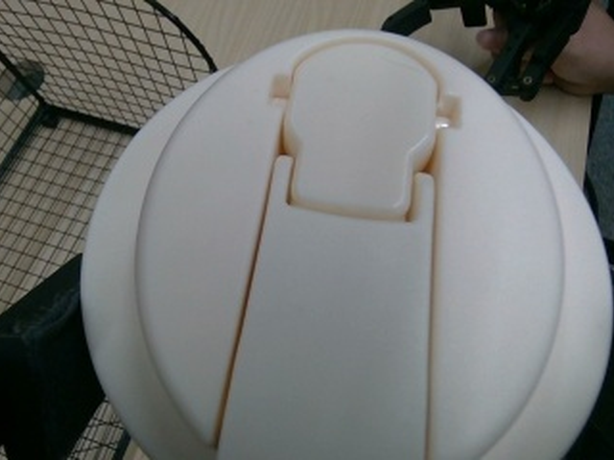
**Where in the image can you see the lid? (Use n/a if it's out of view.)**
(352,250)

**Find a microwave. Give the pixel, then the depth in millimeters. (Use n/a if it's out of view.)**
n/a

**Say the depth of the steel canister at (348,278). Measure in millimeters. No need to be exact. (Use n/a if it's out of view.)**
n/a

